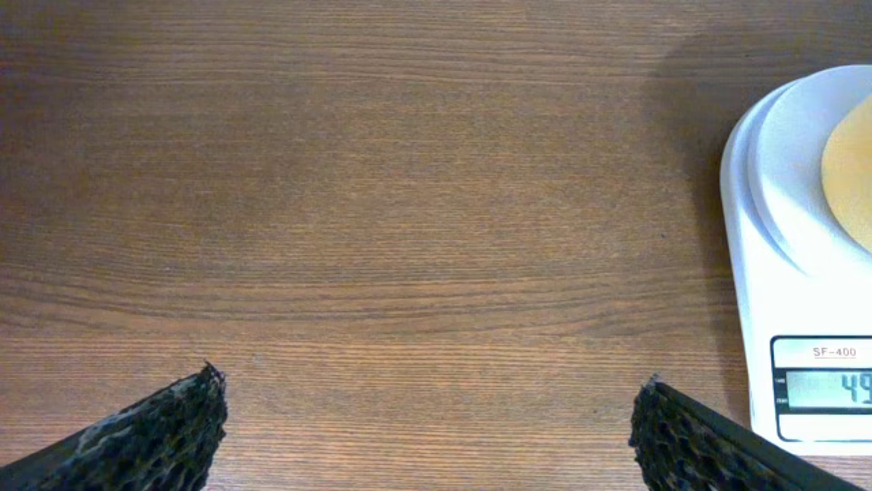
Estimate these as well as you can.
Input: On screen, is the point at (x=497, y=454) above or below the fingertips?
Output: The point at (x=497, y=454) appears below the fingertips in the image.
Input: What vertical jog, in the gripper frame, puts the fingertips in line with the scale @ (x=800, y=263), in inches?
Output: The gripper should go 1.7 inches down.
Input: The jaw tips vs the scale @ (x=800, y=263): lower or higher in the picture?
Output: In the picture, the jaw tips appear lower than the scale @ (x=800, y=263).
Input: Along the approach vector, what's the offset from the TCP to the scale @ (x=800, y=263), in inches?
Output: Looks like 5.6 inches.
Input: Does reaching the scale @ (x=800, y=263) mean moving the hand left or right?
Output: Should be right.
